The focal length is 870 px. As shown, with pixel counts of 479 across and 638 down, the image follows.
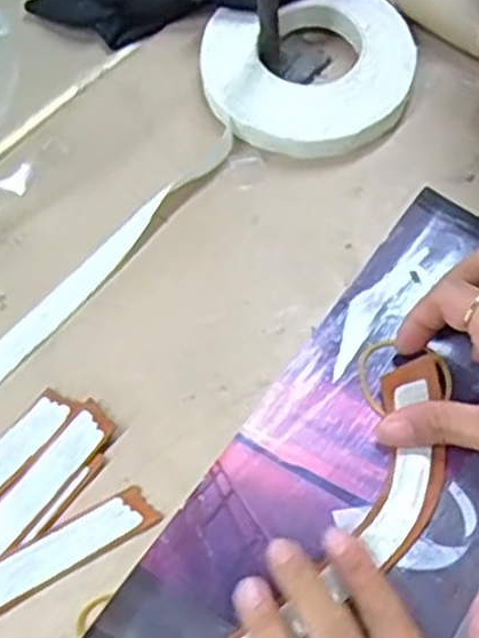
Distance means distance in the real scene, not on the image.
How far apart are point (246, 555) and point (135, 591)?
0.161ft

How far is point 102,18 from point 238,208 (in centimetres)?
15.1

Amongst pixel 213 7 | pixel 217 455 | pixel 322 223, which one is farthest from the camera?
pixel 213 7

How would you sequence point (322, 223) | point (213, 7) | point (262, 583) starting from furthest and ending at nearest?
point (213, 7), point (322, 223), point (262, 583)

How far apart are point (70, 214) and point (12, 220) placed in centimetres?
3.1

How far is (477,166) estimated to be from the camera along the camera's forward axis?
464 millimetres

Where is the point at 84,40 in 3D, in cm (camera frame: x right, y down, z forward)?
(-9.0, -16.3, 52.8)

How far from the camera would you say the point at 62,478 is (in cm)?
39.6

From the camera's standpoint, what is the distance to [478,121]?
47.5 centimetres

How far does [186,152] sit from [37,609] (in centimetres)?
24.3

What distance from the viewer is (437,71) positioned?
49.6cm

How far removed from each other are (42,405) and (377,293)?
0.170 m

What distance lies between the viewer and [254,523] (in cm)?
38.0

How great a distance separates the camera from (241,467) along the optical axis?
0.392 m

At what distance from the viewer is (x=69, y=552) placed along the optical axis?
0.381m

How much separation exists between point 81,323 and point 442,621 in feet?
0.715

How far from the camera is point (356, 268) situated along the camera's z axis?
43.8 cm

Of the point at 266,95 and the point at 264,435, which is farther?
the point at 266,95

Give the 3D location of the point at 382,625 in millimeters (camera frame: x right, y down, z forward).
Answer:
(57, 122, 336)

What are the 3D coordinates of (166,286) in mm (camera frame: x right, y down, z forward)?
(-36, -16, 442)

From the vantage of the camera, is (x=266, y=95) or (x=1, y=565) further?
(x=266, y=95)

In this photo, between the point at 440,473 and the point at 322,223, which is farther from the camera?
the point at 322,223

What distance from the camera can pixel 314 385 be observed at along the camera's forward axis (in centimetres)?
40.9
